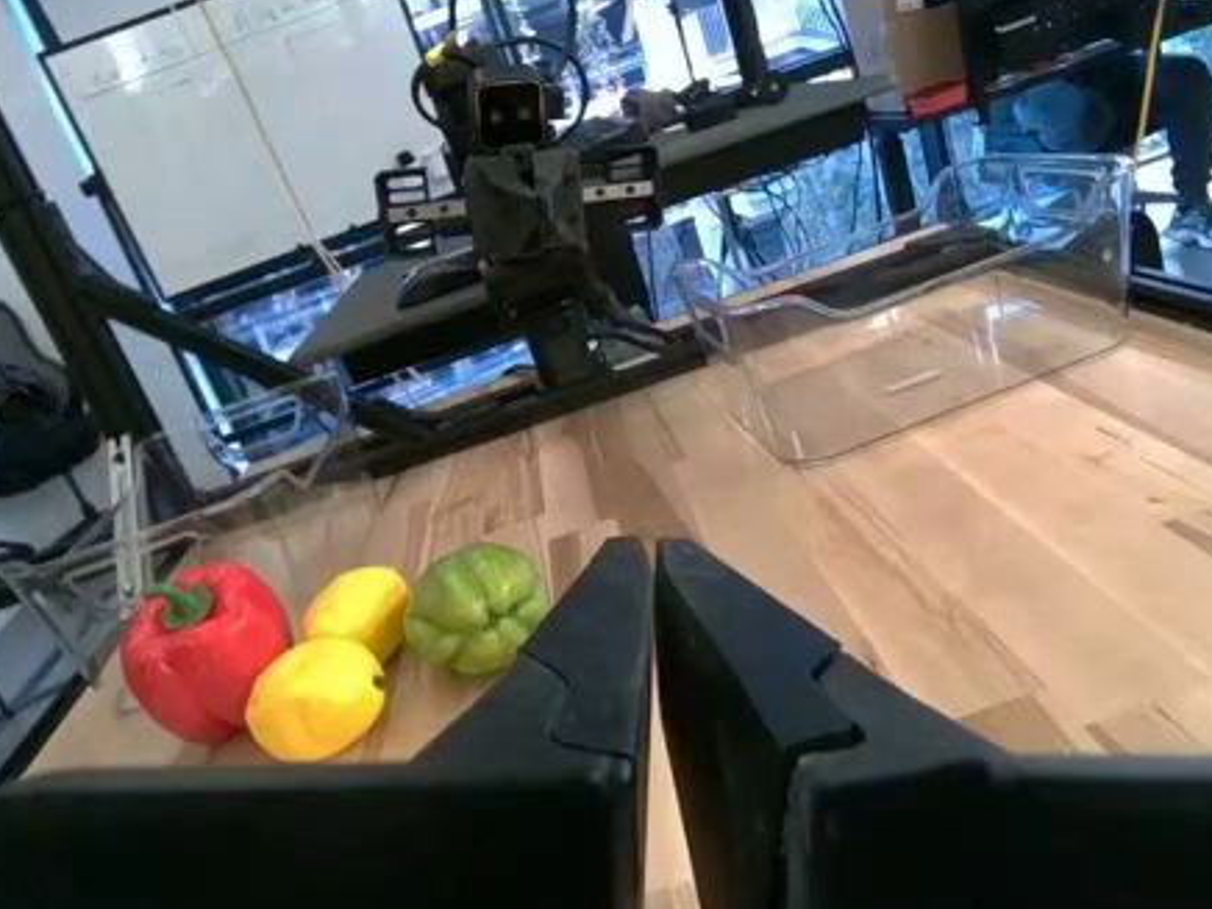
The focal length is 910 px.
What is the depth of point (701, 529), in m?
0.509
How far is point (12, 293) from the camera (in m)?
3.512
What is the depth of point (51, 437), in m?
3.502
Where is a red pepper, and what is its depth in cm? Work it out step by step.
Position in the image: (207, 640)
Opposite edges: (159, 722), (246, 570)
Apparent size = sqrt((246 - 159)^2 + (722 - 570)^2) = 175 px
Actual size: about 8.3 cm
Depth = focal length * actual size / apparent size = 910 * 8.3 / 175 = 43.2 cm
